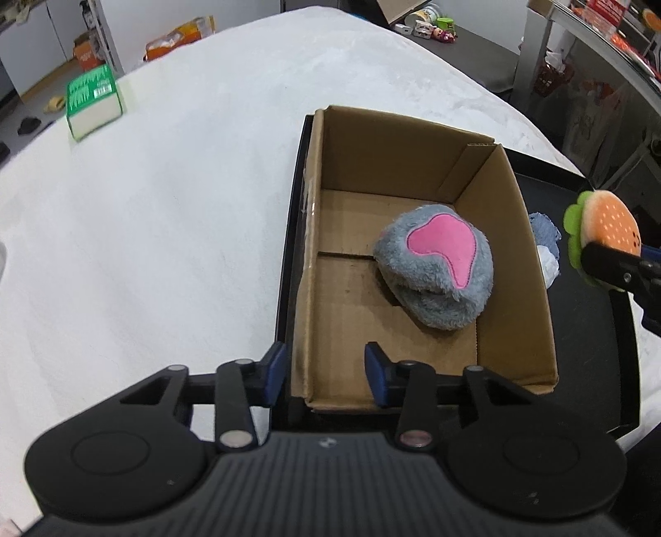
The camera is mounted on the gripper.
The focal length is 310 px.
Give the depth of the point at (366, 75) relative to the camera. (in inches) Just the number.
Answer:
14.6
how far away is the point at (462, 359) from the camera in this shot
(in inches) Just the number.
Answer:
8.1
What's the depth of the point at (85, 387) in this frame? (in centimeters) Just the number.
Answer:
18.9
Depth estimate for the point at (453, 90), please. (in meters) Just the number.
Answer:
0.368
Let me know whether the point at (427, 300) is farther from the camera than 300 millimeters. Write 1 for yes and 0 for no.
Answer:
0
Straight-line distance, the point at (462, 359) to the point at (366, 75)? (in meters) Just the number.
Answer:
0.389
